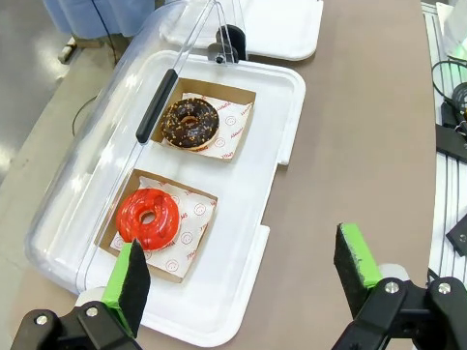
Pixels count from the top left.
Turn the image a quarter turn counterclockwise. Which of the chocolate donut near 190,123 or the red donut near 154,234 would then be further right? -> the red donut
Which side of the image centre has room free of the red donut near 154,234, left or right? -> right
